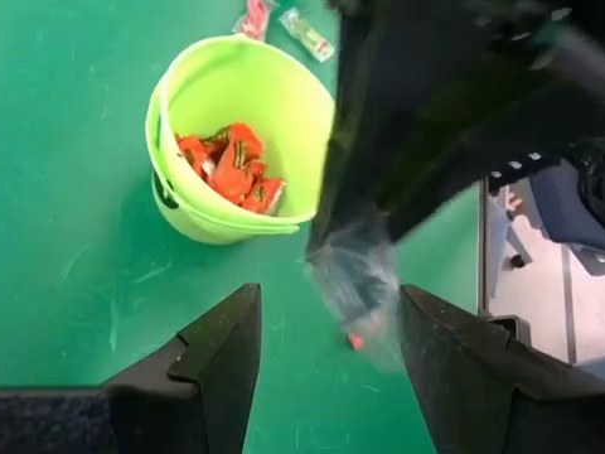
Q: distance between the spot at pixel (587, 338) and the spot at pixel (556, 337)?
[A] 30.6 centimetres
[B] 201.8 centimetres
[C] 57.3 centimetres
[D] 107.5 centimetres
[A]
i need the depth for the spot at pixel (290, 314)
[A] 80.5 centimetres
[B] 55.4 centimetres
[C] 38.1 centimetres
[C]
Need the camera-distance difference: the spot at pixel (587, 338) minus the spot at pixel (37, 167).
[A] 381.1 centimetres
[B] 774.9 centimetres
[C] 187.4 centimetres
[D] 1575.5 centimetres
[C]
